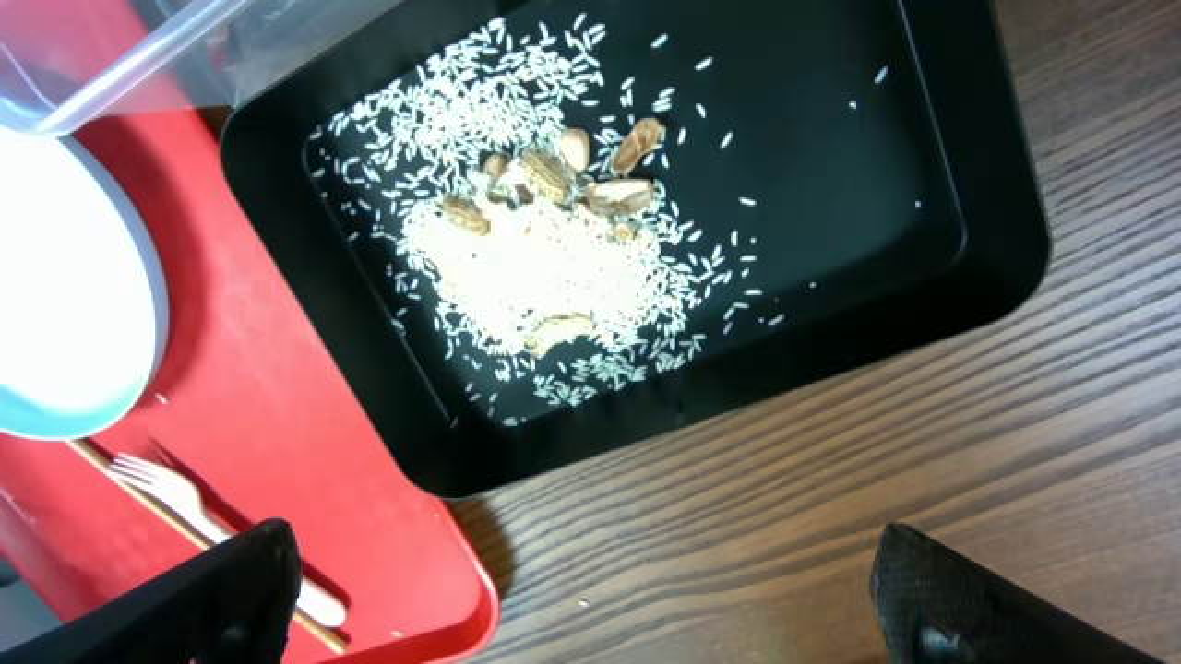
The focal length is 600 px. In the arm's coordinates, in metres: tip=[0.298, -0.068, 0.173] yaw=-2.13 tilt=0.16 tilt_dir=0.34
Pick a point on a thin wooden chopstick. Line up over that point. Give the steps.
Thin wooden chopstick: pixel (80, 445)
Where the gripper would land: (638, 279)
Offset right in the image ≈ -0.317 m
Offset up in the image ≈ -0.110 m
Image right, in the arm's axes = (cos(yaw), sin(yaw)) = (cos(-2.13), sin(-2.13)) = (-0.531, -0.848)
Image up, in the arm's axes = (-sin(yaw), cos(yaw)) = (0.848, -0.531)
Move = offset right × image right + offset up × image up = -0.317 × (-0.531, -0.848) + (-0.110) × (0.848, -0.531) = (0.075, 0.327) m
Target = tip + move = (0.298, -0.068) + (0.075, 0.327) = (0.373, 0.259) m
Distance to move = √(0.075² + 0.327²) = 0.335 m
Lined up already (within 0.02 m)? 0.335 ≥ 0.02, so no
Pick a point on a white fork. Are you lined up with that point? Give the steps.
White fork: pixel (161, 482)
Where the gripper would land: (638, 279)
Offset right in the image ≈ -0.270 m
Offset up in the image ≈ -0.130 m
Image right, in the arm's axes = (cos(yaw), sin(yaw)) = (cos(-2.13), sin(-2.13)) = (-0.531, -0.848)
Image up, in the arm's axes = (-sin(yaw), cos(yaw)) = (0.848, -0.531)
Move = offset right × image right + offset up × image up = -0.270 × (-0.531, -0.848) + (-0.130) × (0.848, -0.531) = (0.033, 0.298) m
Target = tip + move = (0.298, -0.068) + (0.033, 0.298) = (0.331, 0.230) m
Distance to move = √(0.033² + 0.298²) = 0.300 m
Lined up (within 0.02 m)? 0.300 ≥ 0.02, so no
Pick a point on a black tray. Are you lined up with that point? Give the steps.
Black tray: pixel (892, 273)
Where the gripper would land: (638, 279)
Offset right in the image ≈ 0.105 m
Offset up in the image ≈ 0.007 m
Image right, in the arm's axes = (cos(yaw), sin(yaw)) = (cos(-2.13), sin(-2.13)) = (-0.531, -0.848)
Image up, in the arm's axes = (-sin(yaw), cos(yaw)) = (0.848, -0.531)
Move = offset right × image right + offset up × image up = 0.105 × (-0.531, -0.848) + 0.007 × (0.848, -0.531) = (-0.050, -0.093) m
Target = tip + move = (0.298, -0.068) + (-0.050, -0.093) = (0.248, -0.161) m
Distance to move = √((-0.050)² + (-0.093)²) = 0.106 m
Lined up (within 0.02 m)? 0.106 ≥ 0.02, so no
